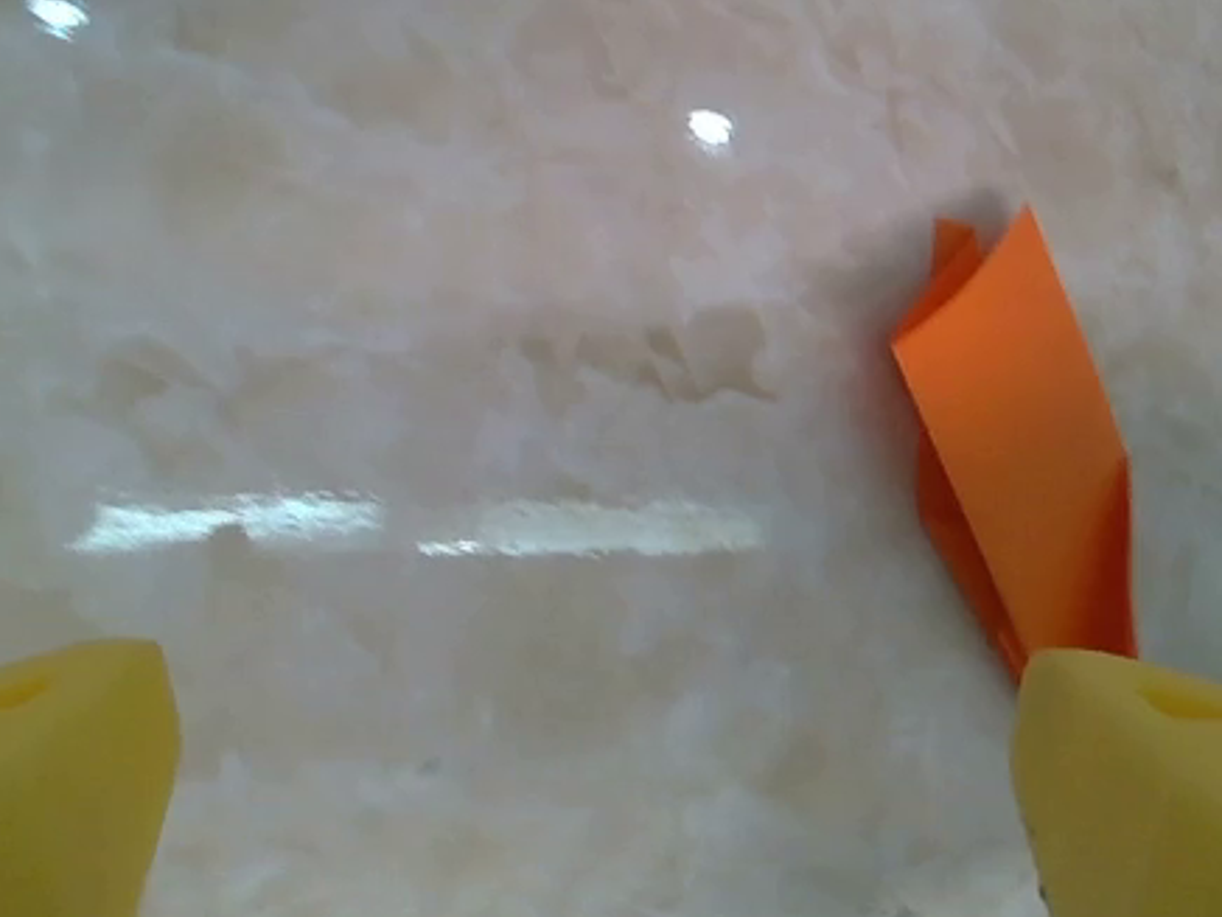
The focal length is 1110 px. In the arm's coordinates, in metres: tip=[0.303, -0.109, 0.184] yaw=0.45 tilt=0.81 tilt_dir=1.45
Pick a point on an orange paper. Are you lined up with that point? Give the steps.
Orange paper: pixel (1018, 455)
Where the gripper would land, going straight down: (206, 585)
Offset right in the picture ≈ 0.235 m
Offset up in the picture ≈ 0.034 m
Picture right, in the arm's axes = (cos(yaw), sin(yaw)) = (cos(0.45), sin(0.45)) = (0.900, 0.435)
Picture up, in the arm's axes = (-sin(yaw), cos(yaw)) = (-0.435, 0.900)
Move = offset right * picture right + offset up * picture up = 0.235 * (0.900, 0.435) + 0.034 * (-0.435, 0.900) = (0.197, 0.133) m
New position = tip + move = (0.303, -0.109) + (0.197, 0.133) = (0.500, 0.024) m
Distance to move = sqrt(0.197^2 + 0.133^2) = 0.238 m
Lined up (within 0.02 m)? 0.238 >= 0.02, so no
